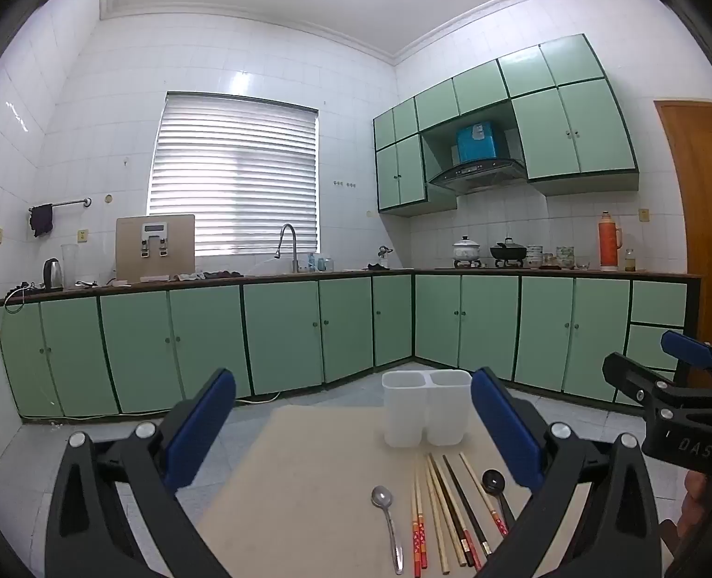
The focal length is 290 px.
**From this vantage point, how far off is pixel 314,199?**
About 8.0 ft.

**Give the depth of pixel 307,187 relative to the camera.**
About 7.8 ft.

**How far is pixel 505,513 from where the picture was taken?**
About 0.8 ft.

